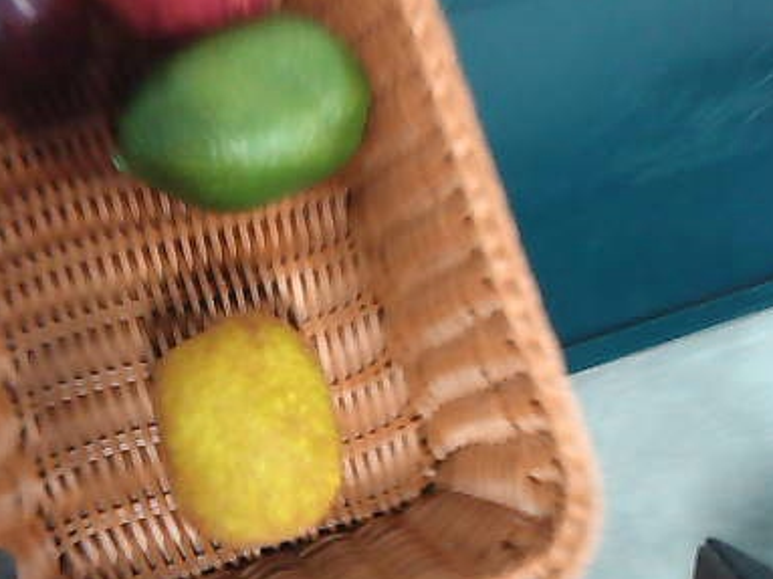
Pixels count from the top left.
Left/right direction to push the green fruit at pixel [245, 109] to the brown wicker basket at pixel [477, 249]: right.
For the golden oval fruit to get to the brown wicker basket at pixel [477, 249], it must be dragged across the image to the right.
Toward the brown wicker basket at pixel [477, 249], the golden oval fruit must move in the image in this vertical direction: up.
